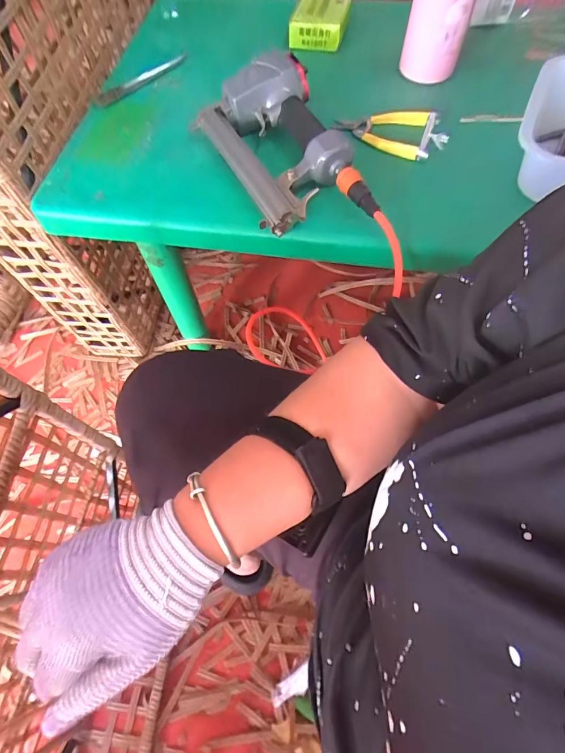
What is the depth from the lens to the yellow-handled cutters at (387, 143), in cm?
50.1
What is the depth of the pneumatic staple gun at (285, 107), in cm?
45.7
